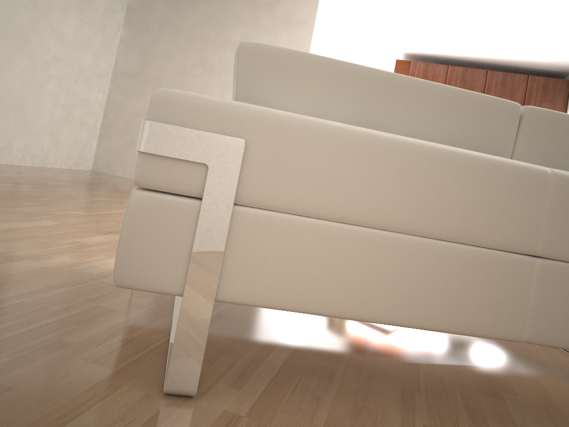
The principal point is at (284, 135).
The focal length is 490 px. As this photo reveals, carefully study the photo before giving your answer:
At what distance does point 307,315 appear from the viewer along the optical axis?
63.6 inches

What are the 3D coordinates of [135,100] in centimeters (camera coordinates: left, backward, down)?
(186, -608, -43)

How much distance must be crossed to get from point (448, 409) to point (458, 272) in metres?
0.33

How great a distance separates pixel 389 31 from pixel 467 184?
6611mm

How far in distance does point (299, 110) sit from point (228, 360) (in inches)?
23.8

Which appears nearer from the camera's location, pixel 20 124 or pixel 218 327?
pixel 218 327

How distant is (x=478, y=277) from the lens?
1.04 meters

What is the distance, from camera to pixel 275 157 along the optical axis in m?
0.97

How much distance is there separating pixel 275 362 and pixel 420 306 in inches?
15.6

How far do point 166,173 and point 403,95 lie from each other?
0.59m

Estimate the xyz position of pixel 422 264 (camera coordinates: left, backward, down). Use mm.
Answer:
(-289, -1019, 271)

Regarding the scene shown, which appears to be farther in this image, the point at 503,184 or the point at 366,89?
the point at 366,89

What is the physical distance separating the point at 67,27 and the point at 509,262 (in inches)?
210

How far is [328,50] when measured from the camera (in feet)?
21.8

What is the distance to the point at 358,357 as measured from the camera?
1315 millimetres

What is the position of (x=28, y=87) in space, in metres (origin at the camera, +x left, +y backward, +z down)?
(2.60, -4.93, -0.49)

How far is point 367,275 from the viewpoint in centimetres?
100

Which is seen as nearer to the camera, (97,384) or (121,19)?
(97,384)

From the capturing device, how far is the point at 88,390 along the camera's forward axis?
2.90 feet

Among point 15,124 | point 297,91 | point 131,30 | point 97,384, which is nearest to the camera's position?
point 97,384

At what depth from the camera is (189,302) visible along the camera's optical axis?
92 centimetres

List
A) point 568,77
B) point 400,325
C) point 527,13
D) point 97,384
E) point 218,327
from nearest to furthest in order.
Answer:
point 97,384 < point 400,325 < point 218,327 < point 527,13 < point 568,77

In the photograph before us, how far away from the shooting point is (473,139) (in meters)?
1.21
